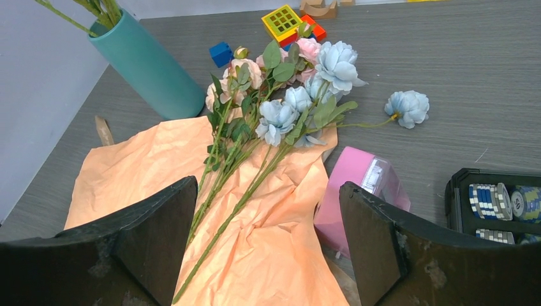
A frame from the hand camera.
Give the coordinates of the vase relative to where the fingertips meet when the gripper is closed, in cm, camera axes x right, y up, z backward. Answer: (-20.7, 16.9, -28.1)
